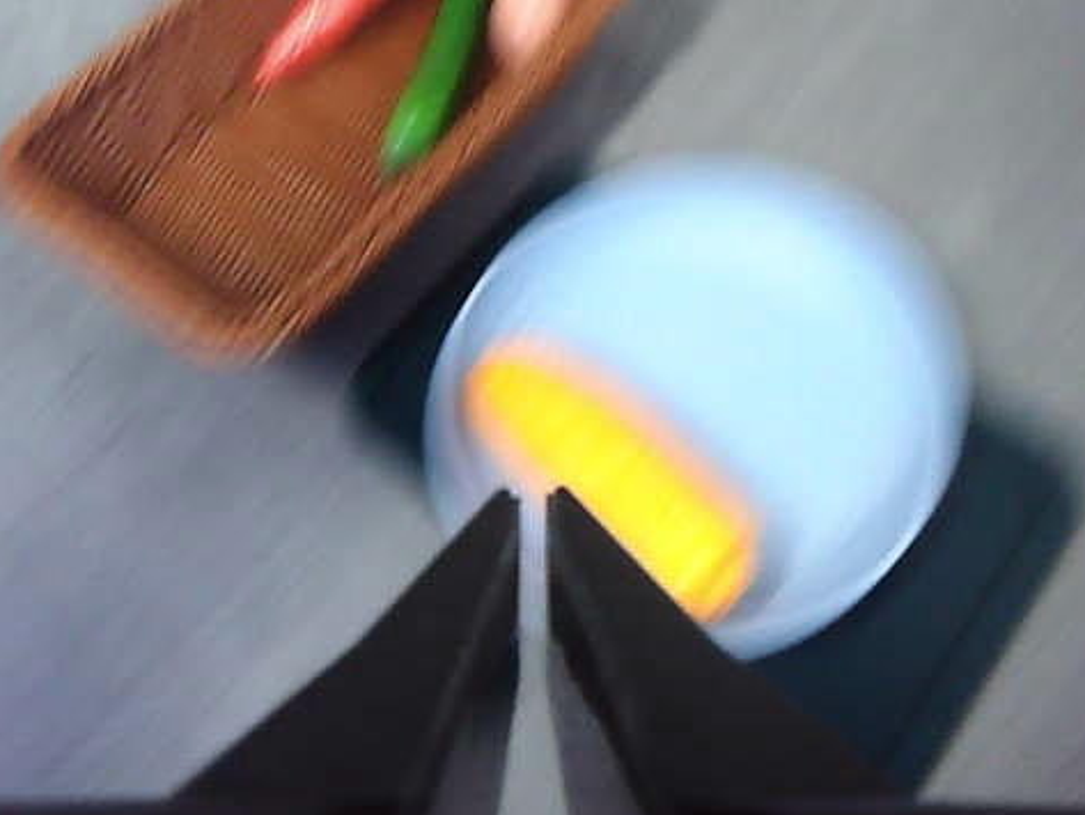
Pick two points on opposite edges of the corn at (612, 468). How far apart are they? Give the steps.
Real size ≈ 13.2 cm
Opposite edges: (475, 364), (753, 575)
Size in the image = √((753 − 475)² + (575 − 364)²) = 349 px
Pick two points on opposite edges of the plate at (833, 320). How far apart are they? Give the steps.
Real size ≈ 19.2 cm
Opposite edges: (477, 283), (941, 488)
Size in the image = √((941 − 477)² + (488 − 283)²) = 507 px
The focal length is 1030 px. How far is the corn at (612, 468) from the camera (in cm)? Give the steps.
Depth = focal length × real size ÷ size in the image = 1030 × 13.2 ÷ 349 = 39.0 cm
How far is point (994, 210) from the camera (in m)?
0.459
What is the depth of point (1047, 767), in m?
0.338
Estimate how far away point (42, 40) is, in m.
0.617
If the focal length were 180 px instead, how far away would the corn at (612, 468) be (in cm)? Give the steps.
Depth = focal length × real size ÷ size in the image = 180 × 13.2 ÷ 349 = 6.8 cm
